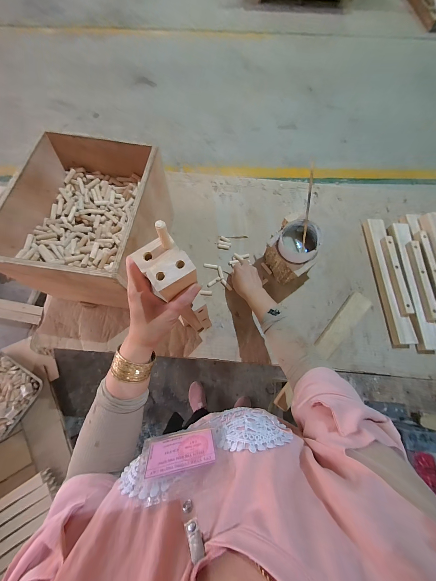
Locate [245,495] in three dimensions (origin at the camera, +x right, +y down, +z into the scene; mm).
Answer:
(25, 186, 203)

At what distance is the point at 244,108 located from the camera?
2039 millimetres

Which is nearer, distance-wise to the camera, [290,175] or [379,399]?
[379,399]

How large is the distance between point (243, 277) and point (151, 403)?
1.14 meters

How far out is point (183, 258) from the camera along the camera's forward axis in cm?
24.0

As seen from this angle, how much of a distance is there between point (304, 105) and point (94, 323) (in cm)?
274.3

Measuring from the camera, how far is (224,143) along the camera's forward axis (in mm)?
1958

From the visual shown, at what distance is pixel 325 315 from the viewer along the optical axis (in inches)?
24.28

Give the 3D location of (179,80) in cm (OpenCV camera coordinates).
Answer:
(-33.4, -183.0, 194.6)

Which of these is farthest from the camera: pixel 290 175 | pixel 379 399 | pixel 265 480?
pixel 290 175

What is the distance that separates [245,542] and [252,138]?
94.09 inches

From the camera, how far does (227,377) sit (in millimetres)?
1381

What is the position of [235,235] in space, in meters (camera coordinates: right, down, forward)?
(0.055, -0.168, 0.687)

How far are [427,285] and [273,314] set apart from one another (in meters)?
0.49

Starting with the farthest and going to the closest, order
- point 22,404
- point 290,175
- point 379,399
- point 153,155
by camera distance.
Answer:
1. point 290,175
2. point 22,404
3. point 379,399
4. point 153,155

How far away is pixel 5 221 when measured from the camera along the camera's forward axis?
0.44 m

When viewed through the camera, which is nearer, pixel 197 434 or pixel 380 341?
pixel 197 434

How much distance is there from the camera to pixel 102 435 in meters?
0.30

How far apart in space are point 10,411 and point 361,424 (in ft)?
5.04

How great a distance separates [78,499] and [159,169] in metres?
0.57

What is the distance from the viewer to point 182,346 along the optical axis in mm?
580

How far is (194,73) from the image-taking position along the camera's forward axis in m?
1.99
